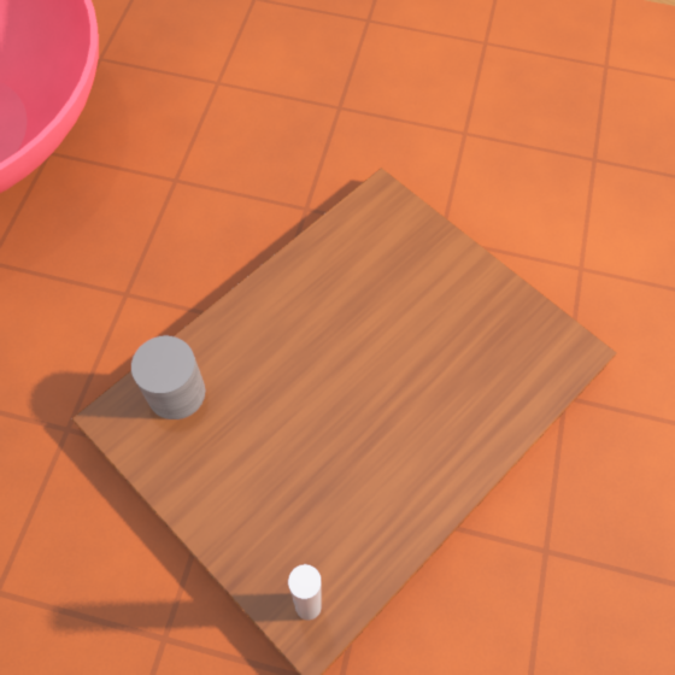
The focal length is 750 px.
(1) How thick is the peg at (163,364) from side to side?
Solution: 0.8 inches.
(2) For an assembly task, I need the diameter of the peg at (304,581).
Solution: 0.3 inches.
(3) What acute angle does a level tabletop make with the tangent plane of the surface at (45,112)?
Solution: 36°.
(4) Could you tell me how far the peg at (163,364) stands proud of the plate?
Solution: 1.0 inches.
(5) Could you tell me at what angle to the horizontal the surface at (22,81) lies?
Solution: 33°.
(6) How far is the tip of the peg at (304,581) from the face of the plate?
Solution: 2.1 inches.
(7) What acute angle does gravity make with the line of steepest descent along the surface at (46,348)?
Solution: 90°.
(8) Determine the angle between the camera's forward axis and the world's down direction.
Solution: 26°.
